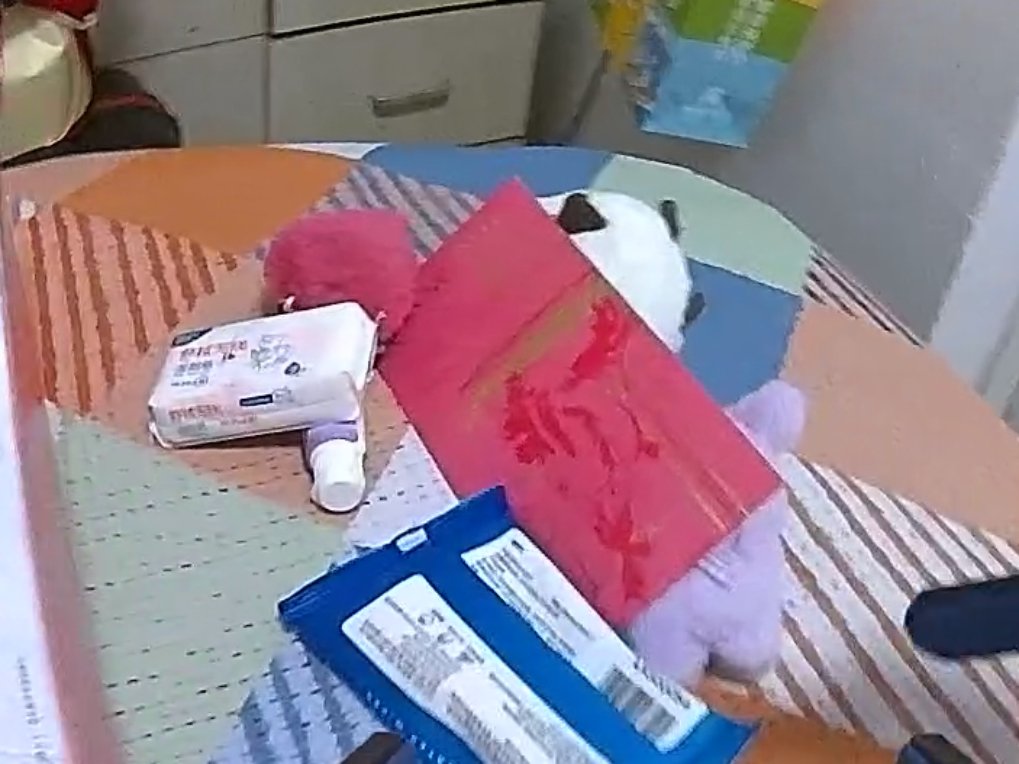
1. In image pixel coordinates, with x growing rightward, does the white tissue pack at pixel (258, 370) have a smaller x value than the red envelope?
yes
2. A horizontal line sweeps up the photo from the bottom edge. Which of the panda plush at pixel (635, 260) or the red envelope does it touch first?
the red envelope
3. Starting a slow downward pan at the top of the picture, which would a viewer see before the other: the blue wipes pack at pixel (513, 680) or the panda plush at pixel (635, 260)?
the panda plush
4. Suppose someone exchanges the positions of the blue wipes pack at pixel (513, 680) and the purple plush at pixel (737, 595); where would the blue wipes pack at pixel (513, 680) sit relative to the purple plush at pixel (737, 595) in the photo, left or right?
right
5. Suppose the white tissue pack at pixel (258, 370) gets flicked horizontally so it leaves the picture as soon as possible. Does it go left or right?
left
6. If this photo were flipped upside down, would the white tissue pack at pixel (258, 370) appear above the purple plush at pixel (737, 595)?
no
